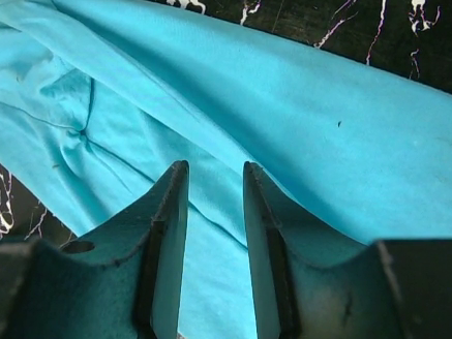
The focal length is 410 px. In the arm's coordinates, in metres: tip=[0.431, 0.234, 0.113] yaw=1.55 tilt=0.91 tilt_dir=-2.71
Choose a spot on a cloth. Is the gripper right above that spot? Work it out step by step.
Cloth: at (89, 90)
Spot straight below the gripper: (297, 139)
Error right in the image ≈ -0.161 m
Error up in the image ≈ 0.029 m
Image right, in the arm's axes = (cos(yaw), sin(yaw)) = (cos(1.55), sin(1.55)) = (0.021, 1.000)
Image up, in the arm's axes = (-sin(yaw), cos(yaw)) = (-1.000, 0.021)
Move = error right × image right + error up × image up = -0.161 × (0.021, 1.000) + 0.029 × (-1.000, 0.021) = (-0.032, -0.160) m
New position = tip + move = (0.431, 0.234) + (-0.032, -0.160) = (0.399, 0.074) m
Distance to move = √((-0.032)² + (-0.160)²) = 0.163 m
Lined up (within 0.02 m)? 0.163 ≥ 0.02, so no
